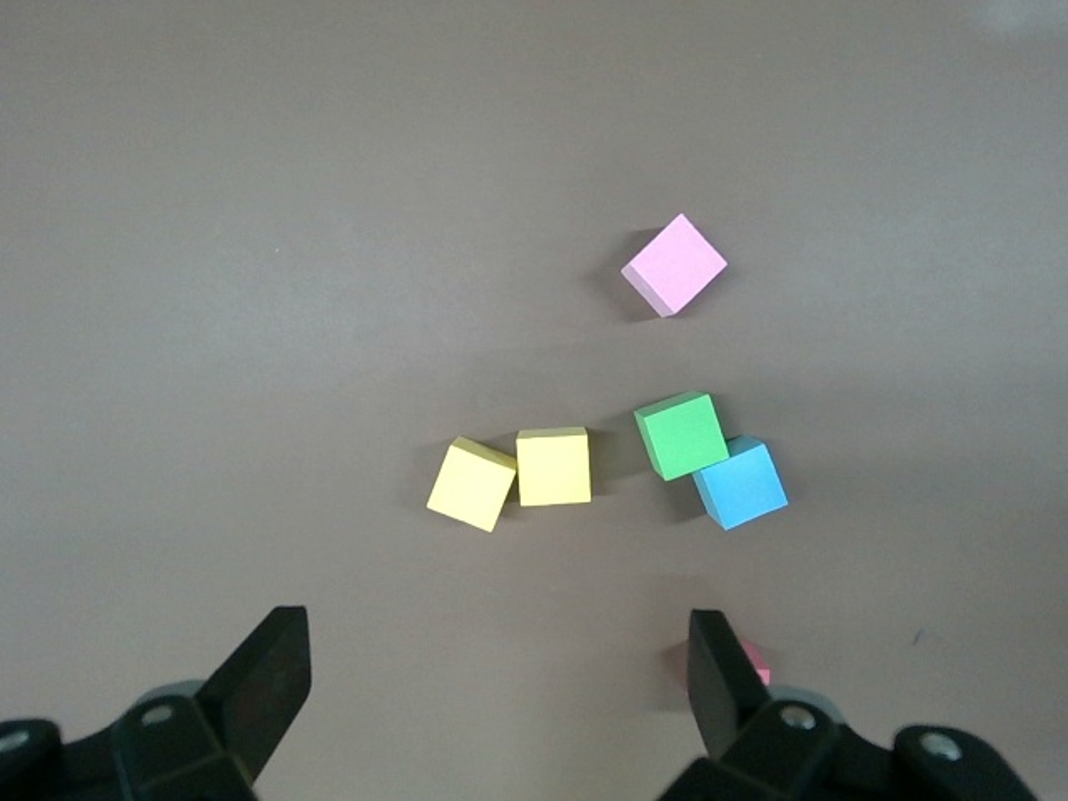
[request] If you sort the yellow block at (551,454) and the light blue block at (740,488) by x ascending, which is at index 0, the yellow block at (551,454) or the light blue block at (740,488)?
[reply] the yellow block
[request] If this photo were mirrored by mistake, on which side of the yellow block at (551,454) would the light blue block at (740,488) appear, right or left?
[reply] left
